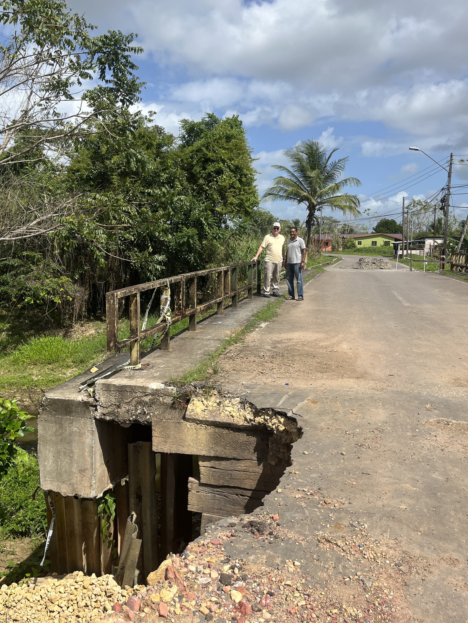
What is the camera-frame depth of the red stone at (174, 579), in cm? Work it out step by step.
Edges: (167, 566), (184, 590)
True size across the view ≈ 15.7 cm
Size in the image = √((184 − 167)² + (590 − 566)²) = 29 px
Focal length ≈ 500 px
Distance from the camera = focal length × true size / size in the image = 500 × 15.7 / 29 = 270.7 cm
